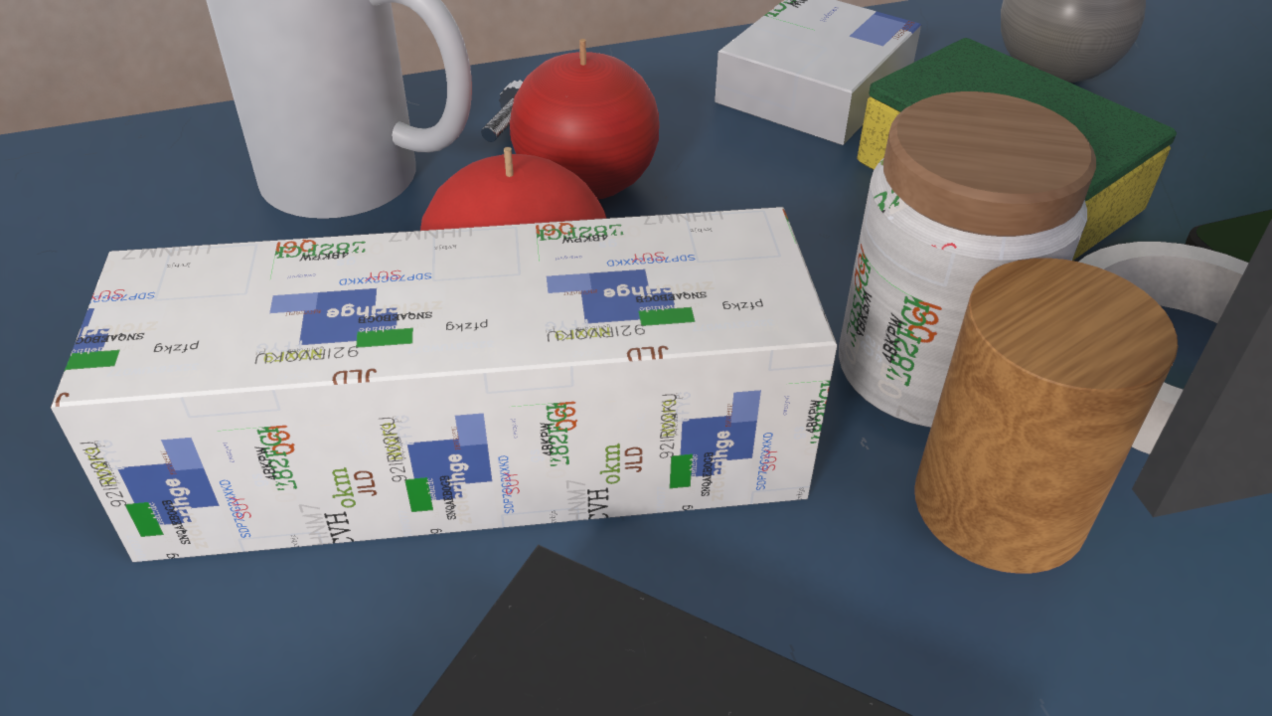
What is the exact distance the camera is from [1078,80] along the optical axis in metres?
0.526

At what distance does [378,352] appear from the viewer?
292 millimetres

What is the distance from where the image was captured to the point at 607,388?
298 mm

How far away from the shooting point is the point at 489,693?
0.261 metres

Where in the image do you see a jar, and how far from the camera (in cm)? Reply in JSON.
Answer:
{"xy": [951, 231], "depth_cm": 31.3}

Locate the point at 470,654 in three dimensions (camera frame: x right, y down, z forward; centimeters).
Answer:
(-4.2, 7.5, 26.9)

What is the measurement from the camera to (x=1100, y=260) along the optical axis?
1.308 feet

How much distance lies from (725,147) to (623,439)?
225 millimetres

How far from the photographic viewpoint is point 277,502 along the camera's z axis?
313mm

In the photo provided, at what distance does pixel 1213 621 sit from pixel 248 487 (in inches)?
11.23

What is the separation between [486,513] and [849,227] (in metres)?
0.212

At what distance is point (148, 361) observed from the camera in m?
0.288

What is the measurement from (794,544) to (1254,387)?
156mm

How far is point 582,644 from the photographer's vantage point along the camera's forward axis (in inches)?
10.69

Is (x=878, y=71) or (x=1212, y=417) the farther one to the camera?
(x=878, y=71)

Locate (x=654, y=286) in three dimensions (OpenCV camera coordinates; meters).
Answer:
(0.005, -0.021, 0.314)

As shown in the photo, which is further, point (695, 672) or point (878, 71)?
point (878, 71)
